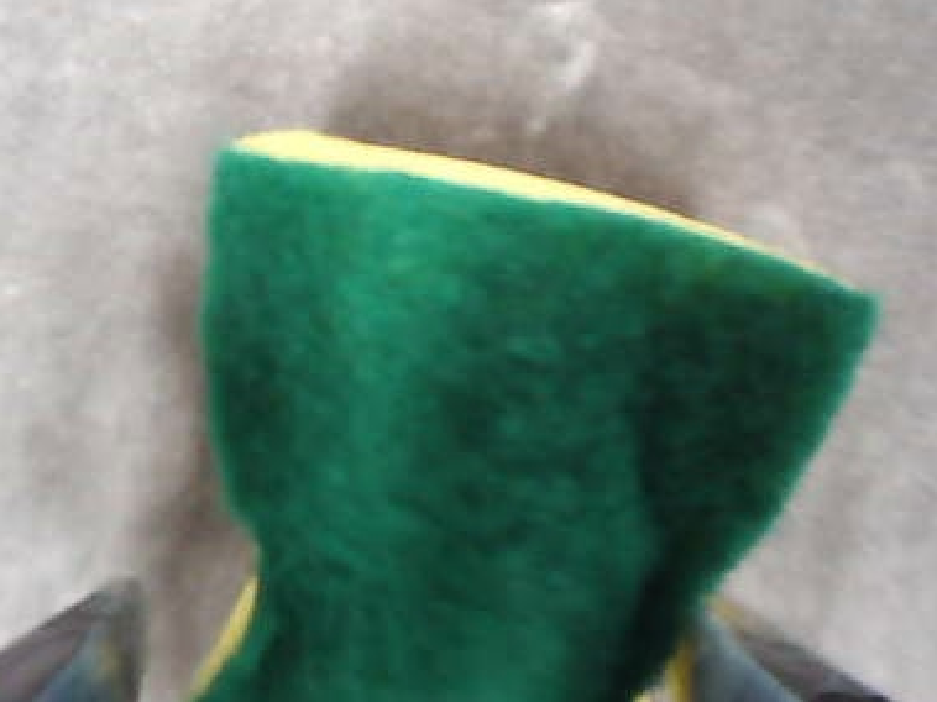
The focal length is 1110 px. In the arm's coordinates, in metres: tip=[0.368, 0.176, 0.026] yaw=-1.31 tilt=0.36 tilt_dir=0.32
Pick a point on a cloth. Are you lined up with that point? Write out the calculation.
Cloth: at (463, 619)
Going straight down, the gripper lands at: (406, 605)
Offset right in the image ≈ 0.006 m
Offset up in the image ≈ 0.004 m
Image right, in the arm's axes = (cos(yaw), sin(yaw)) = (cos(-1.31), sin(-1.31)) = (0.258, -0.966)
Image up, in the arm's axes = (-sin(yaw), cos(yaw)) = (0.966, 0.258)
Move = offset right × image right + offset up × image up = 0.006 × (0.258, -0.966) + 0.004 × (0.966, 0.258) = (0.005, -0.005) m
New position = tip + move = (0.368, 0.176) + (0.005, -0.005) = (0.373, 0.171) m
Distance to move = √(0.005² + (-0.005)²) = 0.007 m
Lined up (within 0.02 m)? 0.007 < 0.02, so yes
